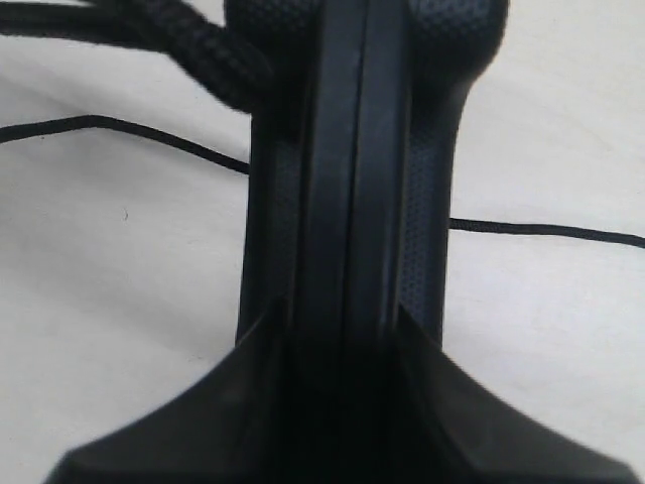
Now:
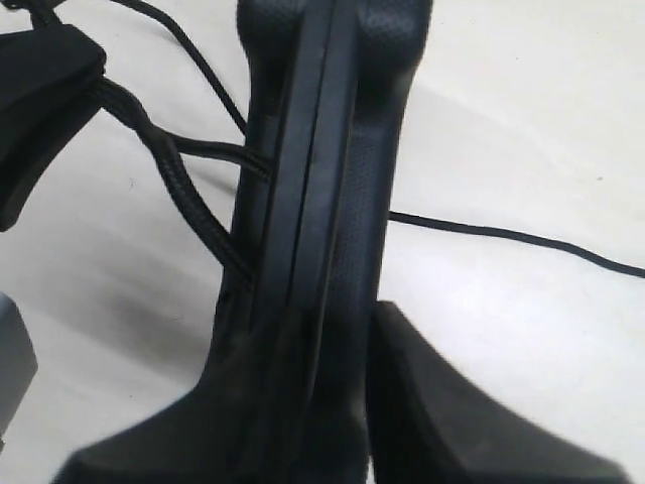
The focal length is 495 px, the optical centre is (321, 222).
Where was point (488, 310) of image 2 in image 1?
[548, 316]
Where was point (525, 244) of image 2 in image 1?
[587, 235]
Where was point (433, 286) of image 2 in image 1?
[480, 294]
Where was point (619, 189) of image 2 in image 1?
out of view
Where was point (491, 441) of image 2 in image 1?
on the gripper
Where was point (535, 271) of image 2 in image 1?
[602, 266]
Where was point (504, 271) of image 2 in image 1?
[564, 269]
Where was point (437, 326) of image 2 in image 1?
[489, 340]
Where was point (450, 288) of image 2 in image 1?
[501, 295]
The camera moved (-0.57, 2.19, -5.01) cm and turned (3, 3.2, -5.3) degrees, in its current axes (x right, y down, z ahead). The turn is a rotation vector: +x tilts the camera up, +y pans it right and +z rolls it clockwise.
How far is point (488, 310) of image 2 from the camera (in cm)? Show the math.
Match in image 1: (548, 316)
Lens distortion: small
With the camera's turn undone = (548, 316) rotated by (-3, -3.2, 5.3) degrees = (507, 360)
Parallax in y = 360 - 310 = 50 px
Pixels from centre = 360 - 222 = 138 px
Depth = (focal length × move down - pixels from centre × move ahead) / parallax = (495 × 2.19 - 138 × (-5.01)) / 50 = (1084.05 - (-691.38)) / 50 = 1775.43 / 50 = 35.5 cm
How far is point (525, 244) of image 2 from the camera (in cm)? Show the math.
Match in image 1: (587, 235)
Lens distortion: small
With the camera's turn undone = (587, 235) rotated by (-3, -3.2, 5.3) degrees = (550, 283)
Parallax in y = 283 - 244 = 39 px
Pixels from centre = 283 - 222 = 61 px
Depth = (focal length × move down - pixels from centre × move ahead) / parallax = (495 × 2.19 - 61 × (-5.01)) / 39 = (1084.05 - (-305.61)) / 39 = 1389.66 / 39 = 35.6 cm
